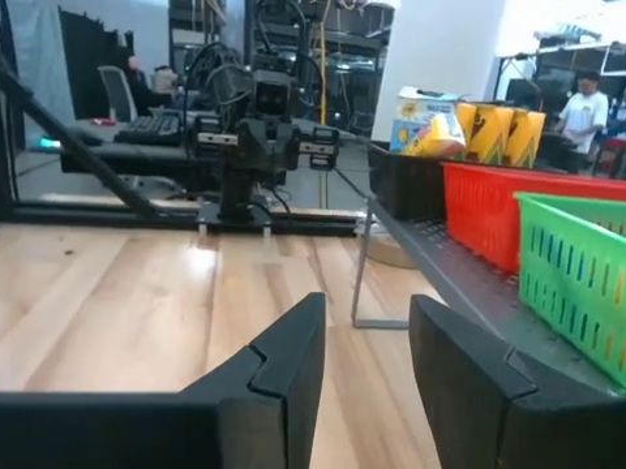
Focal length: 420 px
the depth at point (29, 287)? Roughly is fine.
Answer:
about 50cm
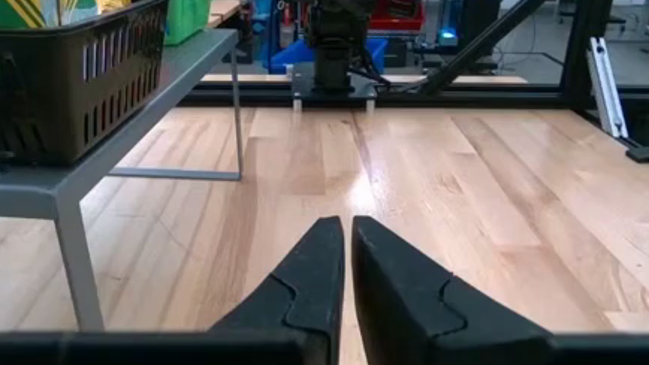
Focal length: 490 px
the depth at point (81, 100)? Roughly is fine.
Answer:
about 17cm
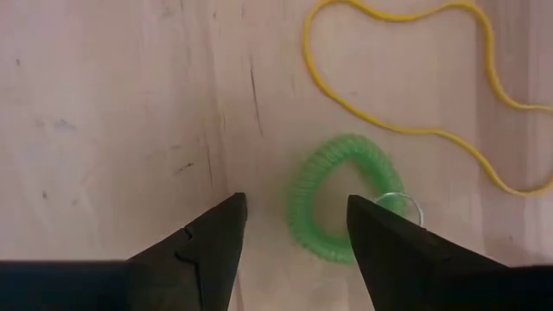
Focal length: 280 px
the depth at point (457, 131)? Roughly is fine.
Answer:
about 12cm
